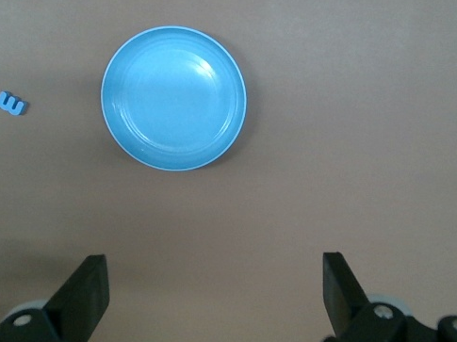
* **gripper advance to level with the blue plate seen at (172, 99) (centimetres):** 36
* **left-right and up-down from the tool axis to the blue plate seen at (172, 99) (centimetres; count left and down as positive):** (8, -6)
